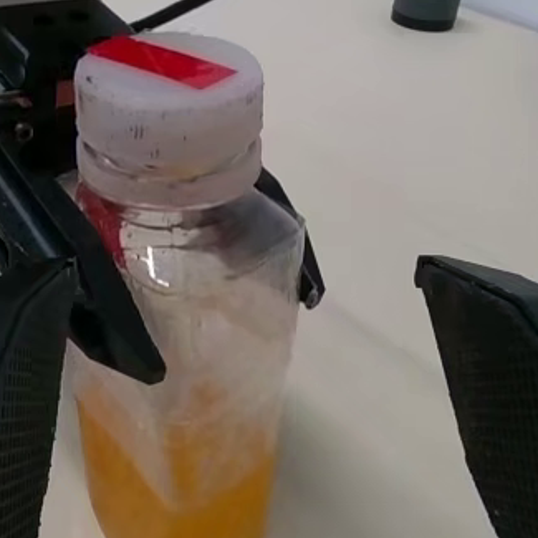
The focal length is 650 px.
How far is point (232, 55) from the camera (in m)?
0.14
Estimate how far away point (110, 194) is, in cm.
13.0
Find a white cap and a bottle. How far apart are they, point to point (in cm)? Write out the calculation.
White cap: pixel (169, 103), depth ≈ 11.8 cm
Bottle: pixel (207, 252), depth ≈ 13.2 cm
Offset in the image plane ≈ 2.9 cm
Depth offset = 13.2 - 11.8 = 1.4 cm
Straight-line distance = √(offset in the image plane² + depth offset²) = √(2.9² + 1.4²) = 3.2 cm
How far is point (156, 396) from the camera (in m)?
0.14
